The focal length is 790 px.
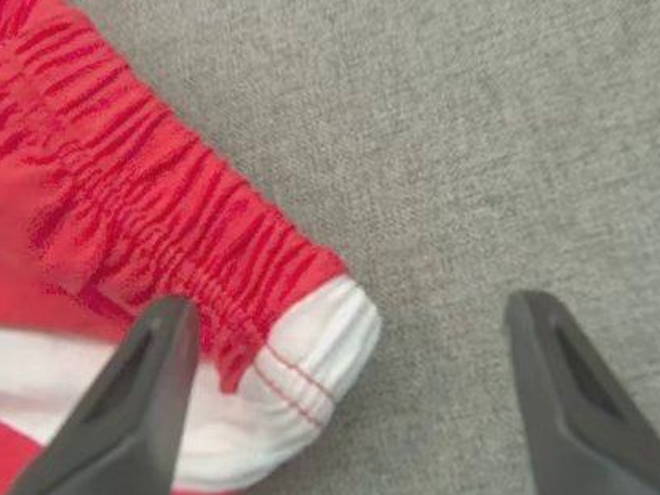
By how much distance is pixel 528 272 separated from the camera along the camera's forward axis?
120mm

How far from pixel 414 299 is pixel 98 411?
0.057 meters

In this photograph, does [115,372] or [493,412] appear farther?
[493,412]

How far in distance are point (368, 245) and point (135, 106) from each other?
44 mm

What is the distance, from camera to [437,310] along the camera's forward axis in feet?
0.406

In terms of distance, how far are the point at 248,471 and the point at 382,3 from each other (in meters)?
0.087

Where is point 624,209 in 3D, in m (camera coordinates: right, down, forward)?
(0.043, -0.005, 0.117)

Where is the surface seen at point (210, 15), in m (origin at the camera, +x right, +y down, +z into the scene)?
(-0.025, -0.048, 0.165)

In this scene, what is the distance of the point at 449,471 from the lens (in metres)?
0.116

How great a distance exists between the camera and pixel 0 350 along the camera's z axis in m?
0.134

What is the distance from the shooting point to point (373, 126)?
0.139 meters

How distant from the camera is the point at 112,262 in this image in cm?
11.8

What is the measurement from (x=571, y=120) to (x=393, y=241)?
34 mm

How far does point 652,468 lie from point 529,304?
27 millimetres

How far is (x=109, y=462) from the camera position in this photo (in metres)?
0.076

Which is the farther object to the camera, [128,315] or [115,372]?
[128,315]

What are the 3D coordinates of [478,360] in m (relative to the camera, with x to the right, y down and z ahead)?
(0.022, 0.017, 0.119)

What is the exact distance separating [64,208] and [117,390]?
0.043 m

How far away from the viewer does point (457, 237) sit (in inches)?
4.96

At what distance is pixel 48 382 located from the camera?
0.132 metres

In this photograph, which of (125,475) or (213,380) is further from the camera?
(213,380)
